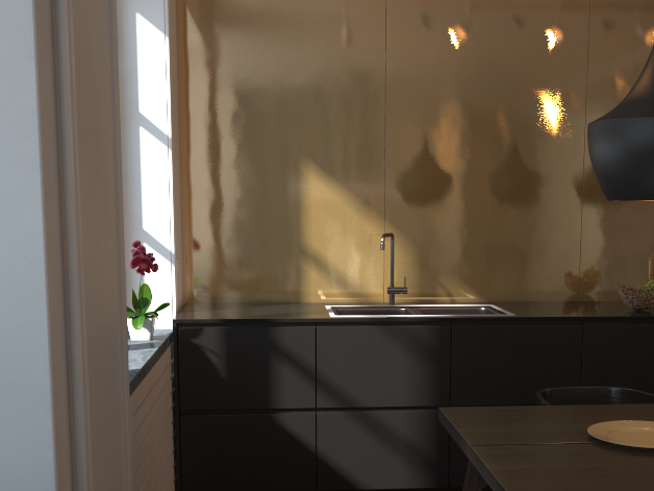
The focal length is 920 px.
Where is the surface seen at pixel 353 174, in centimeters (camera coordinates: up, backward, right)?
(37, -489, 14)

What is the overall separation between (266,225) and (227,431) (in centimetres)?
118

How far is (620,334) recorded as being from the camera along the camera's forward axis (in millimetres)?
4285

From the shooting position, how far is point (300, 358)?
4209 mm

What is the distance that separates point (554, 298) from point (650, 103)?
2.47 m

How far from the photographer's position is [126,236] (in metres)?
4.37

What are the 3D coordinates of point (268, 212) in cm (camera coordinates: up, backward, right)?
(17, -488, -31)

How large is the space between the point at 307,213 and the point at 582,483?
279 centimetres

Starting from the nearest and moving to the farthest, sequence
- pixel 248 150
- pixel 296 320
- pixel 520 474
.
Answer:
pixel 520 474
pixel 296 320
pixel 248 150

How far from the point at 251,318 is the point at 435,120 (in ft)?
4.97

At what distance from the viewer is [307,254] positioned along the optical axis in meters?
4.90

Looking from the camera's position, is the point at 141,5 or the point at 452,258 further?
the point at 452,258

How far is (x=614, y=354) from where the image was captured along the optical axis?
14.1 feet

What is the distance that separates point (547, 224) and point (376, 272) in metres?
0.96

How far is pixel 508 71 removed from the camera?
16.1ft

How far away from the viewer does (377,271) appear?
492 centimetres

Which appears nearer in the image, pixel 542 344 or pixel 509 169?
pixel 542 344

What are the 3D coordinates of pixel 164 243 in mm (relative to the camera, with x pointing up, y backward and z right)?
(6, -4383, -763)

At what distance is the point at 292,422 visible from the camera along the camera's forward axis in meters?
4.22

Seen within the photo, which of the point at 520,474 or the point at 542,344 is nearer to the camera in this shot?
the point at 520,474

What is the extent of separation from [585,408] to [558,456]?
70cm

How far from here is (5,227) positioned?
201cm

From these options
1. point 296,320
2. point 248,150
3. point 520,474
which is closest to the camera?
point 520,474
